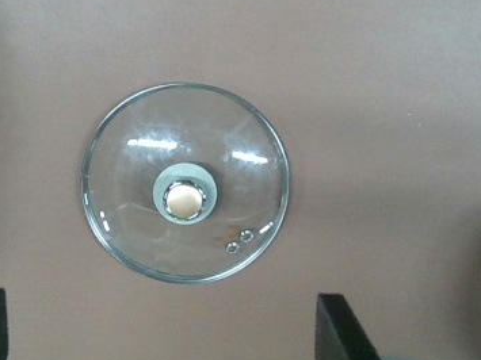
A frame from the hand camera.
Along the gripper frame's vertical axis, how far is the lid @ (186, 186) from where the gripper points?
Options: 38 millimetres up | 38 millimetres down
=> 38 millimetres down
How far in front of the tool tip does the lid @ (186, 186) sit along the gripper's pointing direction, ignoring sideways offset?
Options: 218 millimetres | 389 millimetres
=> 389 millimetres
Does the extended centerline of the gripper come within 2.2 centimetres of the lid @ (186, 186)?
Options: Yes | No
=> No
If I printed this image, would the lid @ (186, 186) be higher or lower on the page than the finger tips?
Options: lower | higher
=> higher
